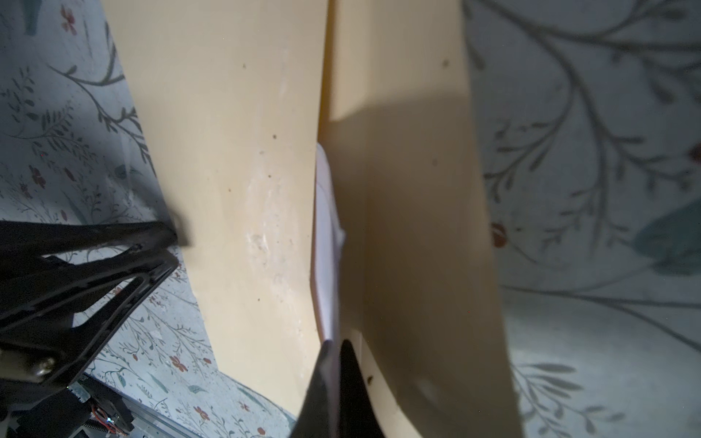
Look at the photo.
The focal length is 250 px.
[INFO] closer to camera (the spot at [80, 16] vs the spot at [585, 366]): spot at [585, 366]
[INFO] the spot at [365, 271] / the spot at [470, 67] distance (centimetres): 6.9
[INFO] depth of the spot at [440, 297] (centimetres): 8.8
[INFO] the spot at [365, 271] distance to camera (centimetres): 9.6
